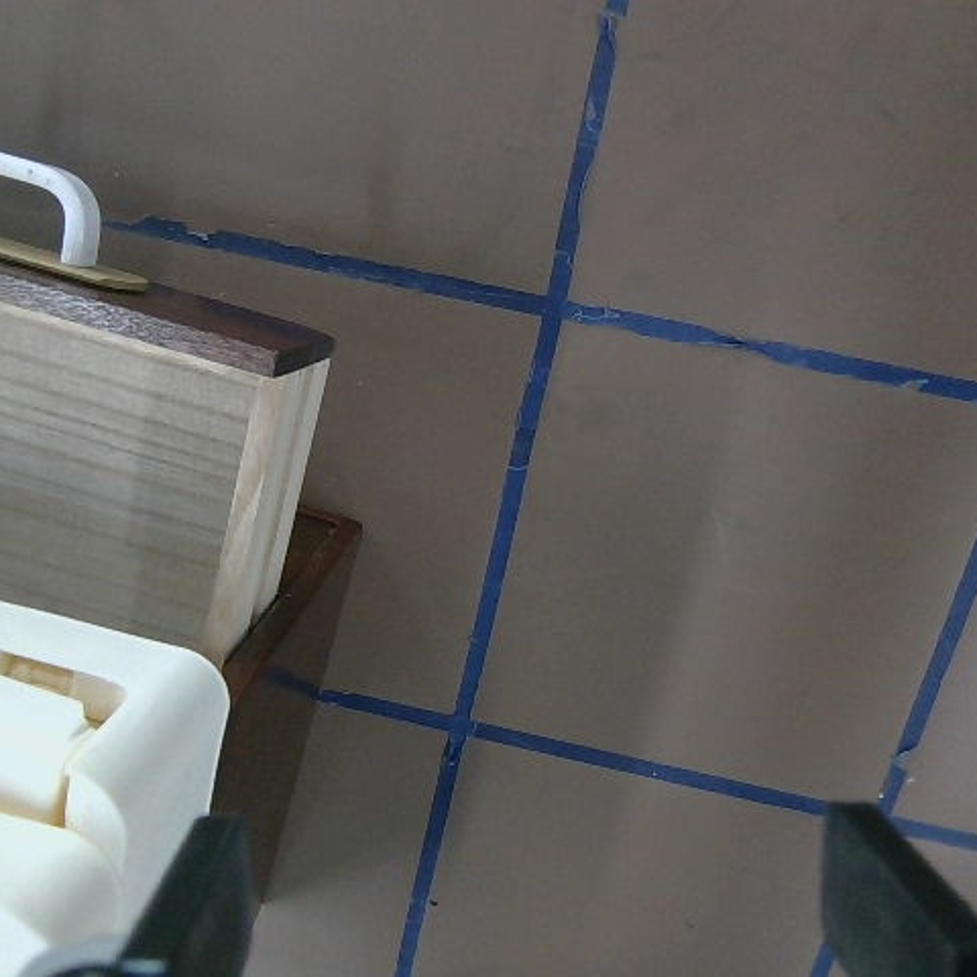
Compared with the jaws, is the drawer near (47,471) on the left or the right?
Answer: left
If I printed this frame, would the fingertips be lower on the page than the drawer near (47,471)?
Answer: yes
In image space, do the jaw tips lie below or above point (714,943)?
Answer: above
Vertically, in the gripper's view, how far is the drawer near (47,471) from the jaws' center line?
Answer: 4.5 centimetres up
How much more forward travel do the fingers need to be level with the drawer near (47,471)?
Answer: 23.1 centimetres
